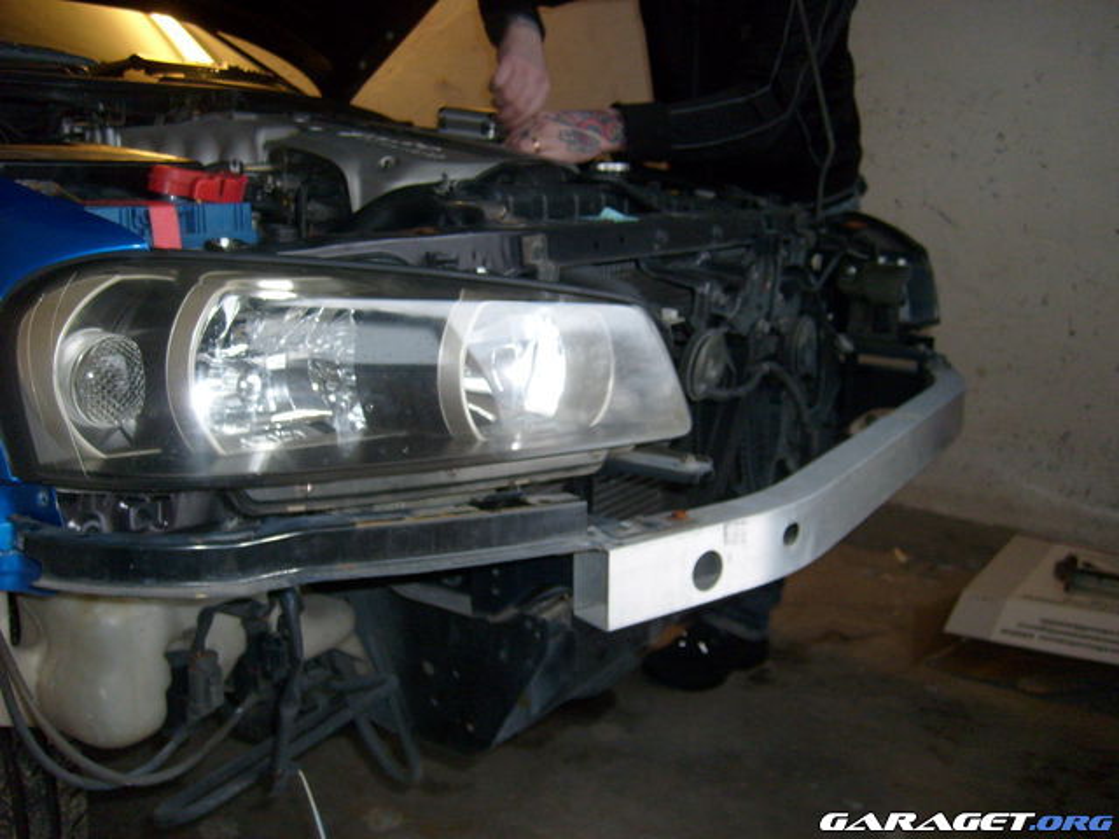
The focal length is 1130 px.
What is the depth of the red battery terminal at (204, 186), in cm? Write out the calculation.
Edges: (147, 180), (247, 190)
Actual size ≈ 11.2 cm
Apparent size = √((247 - 147)² + (190 - 180)²) = 100 px
Distance from the camera = focal length · actual size / apparent size = 1130 · 11.2 / 100 = 126.6 cm
